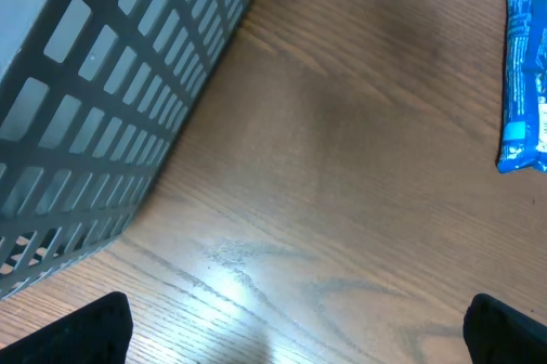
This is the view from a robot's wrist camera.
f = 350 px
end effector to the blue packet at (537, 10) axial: 33.2cm
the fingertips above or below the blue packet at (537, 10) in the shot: Below
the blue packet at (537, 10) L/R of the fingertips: Right
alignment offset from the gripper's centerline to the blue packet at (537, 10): 24.9cm to the right; 8.0cm up
